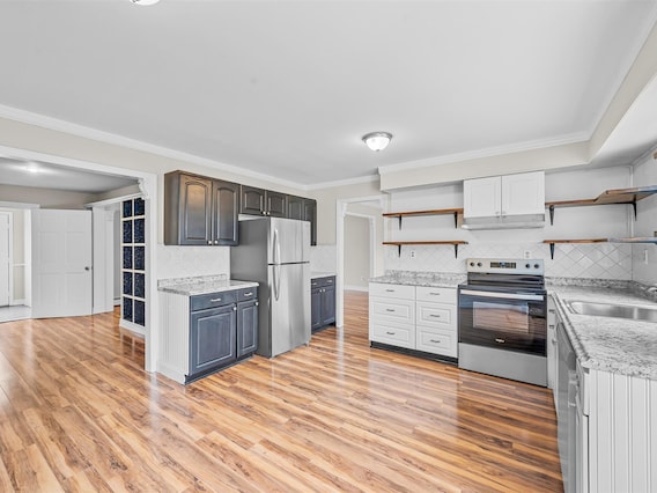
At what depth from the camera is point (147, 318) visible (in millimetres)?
3461

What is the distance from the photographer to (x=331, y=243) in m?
5.40

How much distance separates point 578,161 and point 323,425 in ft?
11.3

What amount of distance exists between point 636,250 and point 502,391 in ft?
6.11

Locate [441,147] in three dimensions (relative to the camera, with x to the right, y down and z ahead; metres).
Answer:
(1.27, -1.11, 3.62)

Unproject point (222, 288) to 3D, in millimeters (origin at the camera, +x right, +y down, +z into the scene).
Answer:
(-1162, 462, 3497)

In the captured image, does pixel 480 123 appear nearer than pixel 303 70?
No

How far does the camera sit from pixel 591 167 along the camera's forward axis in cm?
335

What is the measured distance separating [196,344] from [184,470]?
140 cm

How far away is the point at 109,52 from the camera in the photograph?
1837mm

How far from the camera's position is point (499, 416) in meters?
2.54

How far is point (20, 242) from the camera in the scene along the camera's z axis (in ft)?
21.9

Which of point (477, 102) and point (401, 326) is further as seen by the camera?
point (401, 326)

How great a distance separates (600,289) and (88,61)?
4585 mm

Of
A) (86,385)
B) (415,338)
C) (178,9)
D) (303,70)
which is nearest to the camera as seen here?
(178,9)

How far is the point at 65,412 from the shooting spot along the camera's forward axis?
8.36 feet

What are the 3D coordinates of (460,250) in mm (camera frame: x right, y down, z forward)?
(1698, 51, 4139)

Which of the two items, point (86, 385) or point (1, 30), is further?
point (86, 385)

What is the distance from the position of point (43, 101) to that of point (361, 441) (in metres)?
3.44

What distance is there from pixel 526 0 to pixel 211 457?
3039 millimetres

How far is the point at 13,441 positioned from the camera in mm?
2175

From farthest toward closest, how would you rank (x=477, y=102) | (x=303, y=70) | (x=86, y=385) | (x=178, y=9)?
(x=86, y=385) → (x=477, y=102) → (x=303, y=70) → (x=178, y=9)

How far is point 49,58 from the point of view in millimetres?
1889
